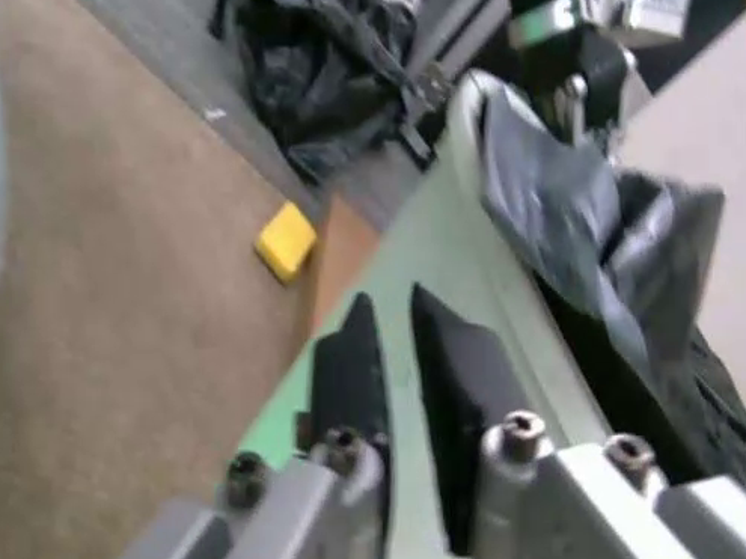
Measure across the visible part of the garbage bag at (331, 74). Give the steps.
Actual size ≈ 30.1 cm
Edges: (244, 72), (405, 77)
Apparent size = √((405 − 244)² + (77 − 72)²) = 161 px
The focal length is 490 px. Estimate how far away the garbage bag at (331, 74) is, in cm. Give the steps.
Depth = focal length × actual size / apparent size = 490 × 30.1 / 161 = 91.6 cm
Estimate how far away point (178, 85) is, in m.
0.78
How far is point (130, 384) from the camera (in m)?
0.51
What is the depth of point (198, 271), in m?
0.64
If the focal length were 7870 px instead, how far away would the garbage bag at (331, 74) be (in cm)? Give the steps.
Depth = focal length × actual size / apparent size = 7870 × 30.1 / 161 = 1471.3 cm
